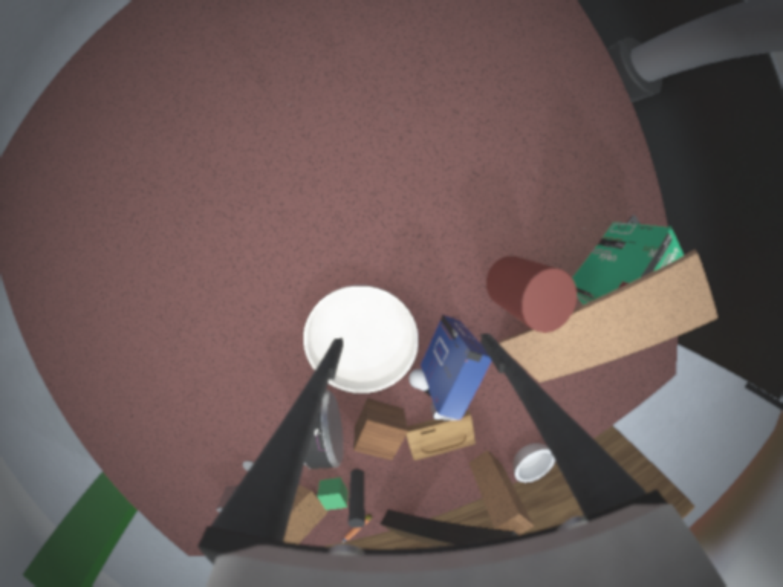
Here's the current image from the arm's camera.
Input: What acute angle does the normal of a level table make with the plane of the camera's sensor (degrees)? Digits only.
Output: 76
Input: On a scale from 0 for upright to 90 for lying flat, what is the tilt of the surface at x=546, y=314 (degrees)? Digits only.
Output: 90
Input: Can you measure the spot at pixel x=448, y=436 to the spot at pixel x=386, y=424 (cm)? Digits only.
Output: 10.2
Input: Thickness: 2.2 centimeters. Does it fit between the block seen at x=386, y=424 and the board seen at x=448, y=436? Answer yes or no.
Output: no
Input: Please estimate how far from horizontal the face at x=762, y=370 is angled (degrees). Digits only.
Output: 90
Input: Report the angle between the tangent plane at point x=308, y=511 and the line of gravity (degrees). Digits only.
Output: 38
